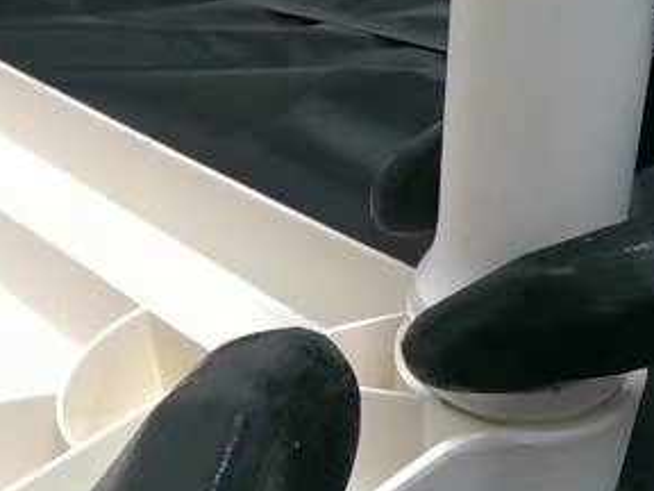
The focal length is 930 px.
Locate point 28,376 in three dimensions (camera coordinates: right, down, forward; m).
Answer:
(-0.072, 0.032, 0.232)

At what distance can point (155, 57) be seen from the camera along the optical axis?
1.466 feet

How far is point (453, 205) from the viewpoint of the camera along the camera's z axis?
164 mm

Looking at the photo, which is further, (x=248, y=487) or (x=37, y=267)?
(x=37, y=267)

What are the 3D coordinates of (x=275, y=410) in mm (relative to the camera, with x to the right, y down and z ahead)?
(-4, 14, 77)

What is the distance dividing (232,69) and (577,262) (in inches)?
12.26

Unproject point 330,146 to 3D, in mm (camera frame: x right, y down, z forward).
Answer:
(2, -37, 353)

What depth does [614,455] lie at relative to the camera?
0.566 ft

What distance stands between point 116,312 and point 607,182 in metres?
0.124

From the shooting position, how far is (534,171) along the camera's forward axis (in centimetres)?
15.1

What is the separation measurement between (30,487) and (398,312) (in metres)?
0.081

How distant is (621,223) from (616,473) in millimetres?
62

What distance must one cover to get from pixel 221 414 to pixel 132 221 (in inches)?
9.05

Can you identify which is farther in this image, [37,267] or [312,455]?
[37,267]

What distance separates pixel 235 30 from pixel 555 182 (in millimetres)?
352

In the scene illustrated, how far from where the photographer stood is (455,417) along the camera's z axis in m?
0.167

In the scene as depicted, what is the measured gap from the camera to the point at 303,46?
1.492 feet

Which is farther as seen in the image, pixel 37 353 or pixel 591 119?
pixel 37 353

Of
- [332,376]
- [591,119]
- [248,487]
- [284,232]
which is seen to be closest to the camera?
[248,487]

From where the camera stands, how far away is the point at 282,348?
0.297ft

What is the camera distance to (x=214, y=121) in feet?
1.242

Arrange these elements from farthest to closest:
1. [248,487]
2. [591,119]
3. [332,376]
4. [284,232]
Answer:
[284,232] > [591,119] > [332,376] > [248,487]

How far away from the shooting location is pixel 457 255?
0.544 feet
